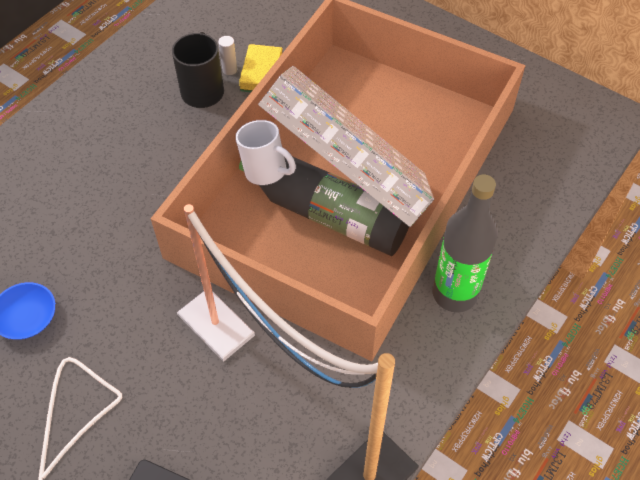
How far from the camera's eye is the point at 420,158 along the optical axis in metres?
1.535

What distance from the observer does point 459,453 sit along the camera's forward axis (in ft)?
6.120

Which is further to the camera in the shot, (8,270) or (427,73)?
(427,73)

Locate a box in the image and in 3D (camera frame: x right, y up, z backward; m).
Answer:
(348, 144), at (0.043, 0.143, -1.247)

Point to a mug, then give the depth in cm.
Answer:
[263,158], 134.5 cm

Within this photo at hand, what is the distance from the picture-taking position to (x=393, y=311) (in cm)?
130.3

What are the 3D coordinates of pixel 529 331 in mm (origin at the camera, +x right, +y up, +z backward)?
(511, -223, -2030)

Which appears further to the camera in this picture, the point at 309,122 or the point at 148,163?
the point at 148,163

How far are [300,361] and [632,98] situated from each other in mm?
914

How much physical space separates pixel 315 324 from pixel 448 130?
493 millimetres

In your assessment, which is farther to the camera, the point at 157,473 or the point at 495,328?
the point at 495,328

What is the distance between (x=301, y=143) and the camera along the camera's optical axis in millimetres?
1555

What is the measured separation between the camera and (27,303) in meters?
1.371

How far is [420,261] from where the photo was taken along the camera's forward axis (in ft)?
4.399

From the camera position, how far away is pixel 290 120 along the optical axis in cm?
124.3

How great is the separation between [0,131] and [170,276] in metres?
0.476

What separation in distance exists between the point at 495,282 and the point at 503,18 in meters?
0.591

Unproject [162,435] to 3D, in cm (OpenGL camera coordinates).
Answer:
(-23.7, -29.4, -125.2)

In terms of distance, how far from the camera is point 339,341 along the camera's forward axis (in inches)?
51.95
